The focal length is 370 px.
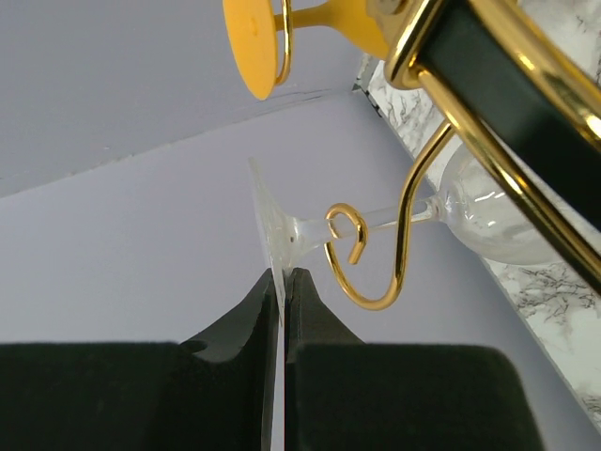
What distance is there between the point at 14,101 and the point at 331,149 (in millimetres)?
374

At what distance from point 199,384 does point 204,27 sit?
16.79 inches

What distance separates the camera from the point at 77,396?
0.030 meters

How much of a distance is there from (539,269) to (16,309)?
1.839 feet

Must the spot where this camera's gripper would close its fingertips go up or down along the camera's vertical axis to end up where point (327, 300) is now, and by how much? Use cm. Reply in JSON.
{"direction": "down", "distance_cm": 6.6}

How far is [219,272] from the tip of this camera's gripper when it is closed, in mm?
309

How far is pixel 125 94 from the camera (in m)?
0.408

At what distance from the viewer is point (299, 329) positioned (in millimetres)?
85

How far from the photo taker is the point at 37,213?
434 millimetres

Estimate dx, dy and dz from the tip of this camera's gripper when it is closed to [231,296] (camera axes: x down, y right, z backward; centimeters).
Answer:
(5.9, -7.8, -28.3)

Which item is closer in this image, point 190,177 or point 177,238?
point 177,238

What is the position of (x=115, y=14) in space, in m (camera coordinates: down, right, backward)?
(-0.197, -0.172, -0.332)

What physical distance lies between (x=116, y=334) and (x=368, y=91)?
1.572 ft

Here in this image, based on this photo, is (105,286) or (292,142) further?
(292,142)

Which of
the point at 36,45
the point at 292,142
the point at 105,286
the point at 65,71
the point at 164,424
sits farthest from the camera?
the point at 292,142

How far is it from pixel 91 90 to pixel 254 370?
42.7 centimetres

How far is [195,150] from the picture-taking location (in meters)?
0.507

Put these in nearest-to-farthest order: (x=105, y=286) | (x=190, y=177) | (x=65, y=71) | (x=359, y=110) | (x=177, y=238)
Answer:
(x=65, y=71)
(x=105, y=286)
(x=177, y=238)
(x=190, y=177)
(x=359, y=110)

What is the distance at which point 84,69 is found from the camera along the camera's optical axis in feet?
1.183

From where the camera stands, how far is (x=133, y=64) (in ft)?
1.255

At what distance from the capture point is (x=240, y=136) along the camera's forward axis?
1.736ft

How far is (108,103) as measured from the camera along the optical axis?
1.335ft

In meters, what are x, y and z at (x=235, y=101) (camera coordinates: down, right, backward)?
(-0.177, -0.094, -0.502)

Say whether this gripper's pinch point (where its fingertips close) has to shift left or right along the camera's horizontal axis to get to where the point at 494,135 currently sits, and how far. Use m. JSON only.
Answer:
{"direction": "right", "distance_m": 0.037}

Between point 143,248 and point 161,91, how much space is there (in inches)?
7.32

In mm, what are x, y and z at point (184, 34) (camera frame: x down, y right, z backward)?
(-205, -125, -381)
